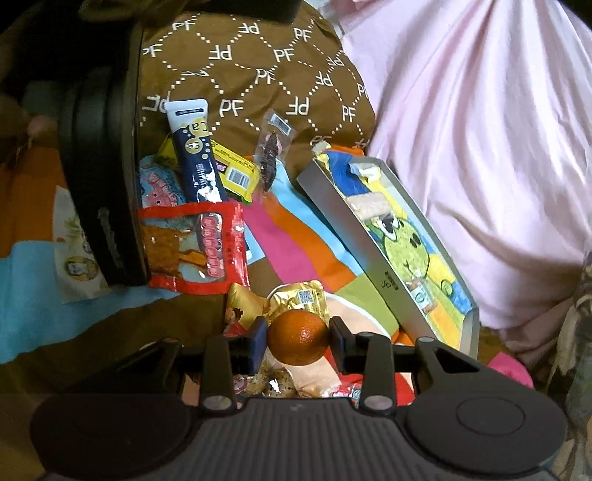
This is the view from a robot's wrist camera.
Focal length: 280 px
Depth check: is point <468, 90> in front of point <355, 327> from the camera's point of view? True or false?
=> False.
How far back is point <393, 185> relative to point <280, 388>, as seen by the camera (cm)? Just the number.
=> 29.3
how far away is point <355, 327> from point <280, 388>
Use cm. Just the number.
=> 10.1
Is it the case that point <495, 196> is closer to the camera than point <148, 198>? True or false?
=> False.
